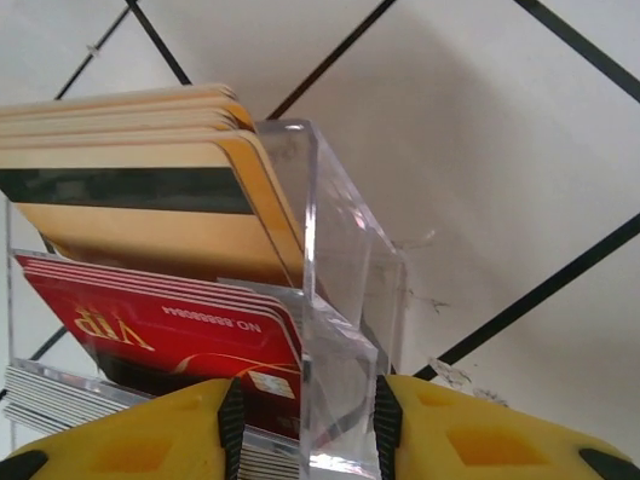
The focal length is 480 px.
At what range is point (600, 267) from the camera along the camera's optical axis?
0.406 ft

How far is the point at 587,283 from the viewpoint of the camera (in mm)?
125

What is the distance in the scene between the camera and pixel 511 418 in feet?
0.24

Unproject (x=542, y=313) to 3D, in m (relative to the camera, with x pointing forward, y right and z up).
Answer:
(0.129, 0.059, -0.019)

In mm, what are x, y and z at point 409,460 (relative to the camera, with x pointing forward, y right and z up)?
(71, 13, -32)

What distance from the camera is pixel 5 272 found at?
9.11 inches

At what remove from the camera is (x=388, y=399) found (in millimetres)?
85

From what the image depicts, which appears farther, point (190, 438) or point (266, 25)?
point (266, 25)

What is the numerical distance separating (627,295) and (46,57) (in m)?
0.27

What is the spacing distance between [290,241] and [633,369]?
3.51 inches

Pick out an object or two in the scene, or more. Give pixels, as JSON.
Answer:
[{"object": "clear box", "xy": [341, 244]}]

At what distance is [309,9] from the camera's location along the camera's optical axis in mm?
169

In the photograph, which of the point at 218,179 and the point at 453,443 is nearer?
the point at 453,443

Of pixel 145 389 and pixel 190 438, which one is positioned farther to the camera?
pixel 145 389

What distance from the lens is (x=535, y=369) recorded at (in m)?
0.13

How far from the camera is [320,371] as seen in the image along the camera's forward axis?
0.11 m

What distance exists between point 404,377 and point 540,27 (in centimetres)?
10.9

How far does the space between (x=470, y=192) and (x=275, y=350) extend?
0.07 metres
